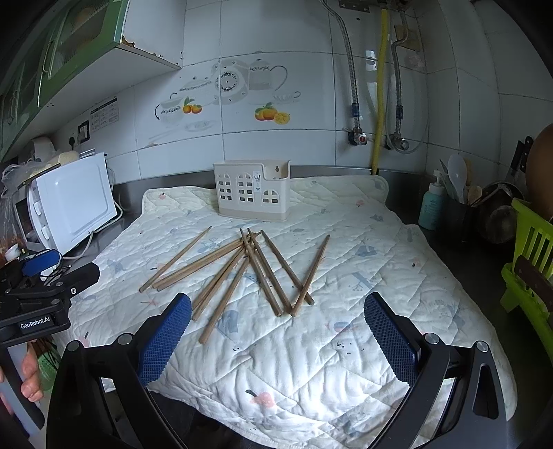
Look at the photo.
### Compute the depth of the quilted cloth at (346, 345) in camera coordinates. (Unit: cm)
Close to 21.0 cm.

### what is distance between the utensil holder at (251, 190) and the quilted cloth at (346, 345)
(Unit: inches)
Close to 15.7 in.

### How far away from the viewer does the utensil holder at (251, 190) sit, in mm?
It's 501 mm away.

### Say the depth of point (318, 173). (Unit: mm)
That's 596 mm.

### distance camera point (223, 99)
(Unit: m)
Estimated at 0.517 m.

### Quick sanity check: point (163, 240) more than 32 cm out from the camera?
yep

